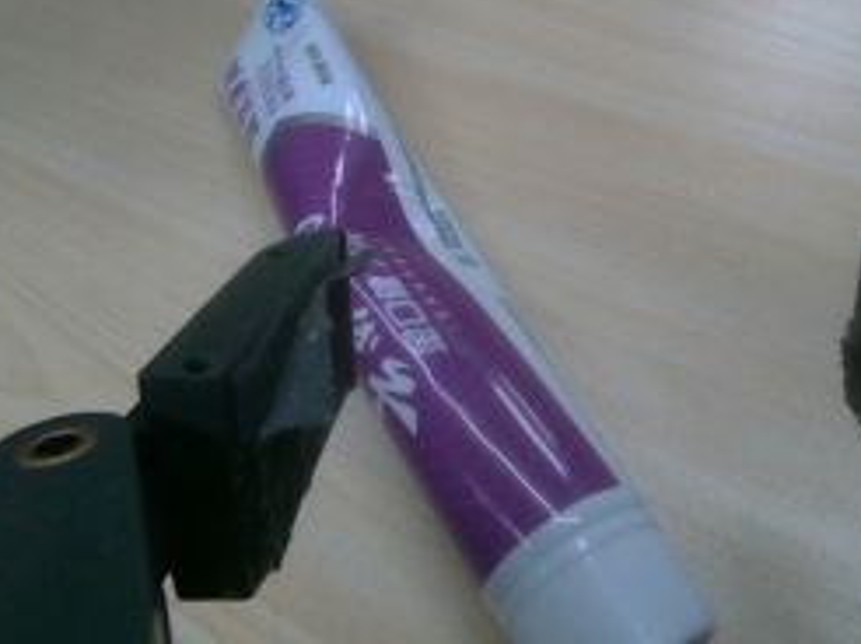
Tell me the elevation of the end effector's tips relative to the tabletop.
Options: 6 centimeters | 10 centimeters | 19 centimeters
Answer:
6 centimeters
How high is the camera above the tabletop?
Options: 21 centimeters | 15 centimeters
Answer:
15 centimeters
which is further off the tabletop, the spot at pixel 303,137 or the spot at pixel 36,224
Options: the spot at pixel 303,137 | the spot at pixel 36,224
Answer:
the spot at pixel 303,137
